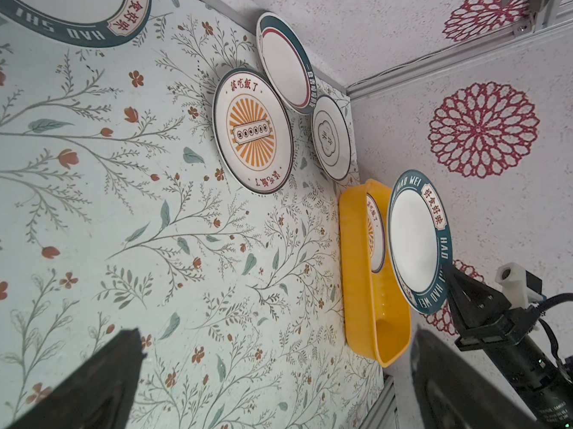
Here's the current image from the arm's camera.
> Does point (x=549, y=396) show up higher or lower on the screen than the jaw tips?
lower
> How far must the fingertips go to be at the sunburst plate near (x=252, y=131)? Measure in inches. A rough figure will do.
15 in
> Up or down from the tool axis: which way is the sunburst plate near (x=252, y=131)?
down
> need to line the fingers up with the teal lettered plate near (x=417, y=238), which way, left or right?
right
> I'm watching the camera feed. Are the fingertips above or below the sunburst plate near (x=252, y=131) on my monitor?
below
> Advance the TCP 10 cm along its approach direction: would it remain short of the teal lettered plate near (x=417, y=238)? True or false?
true
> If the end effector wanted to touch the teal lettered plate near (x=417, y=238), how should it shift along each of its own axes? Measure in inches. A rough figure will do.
8 in to the right / 7 in down / 11 in forward
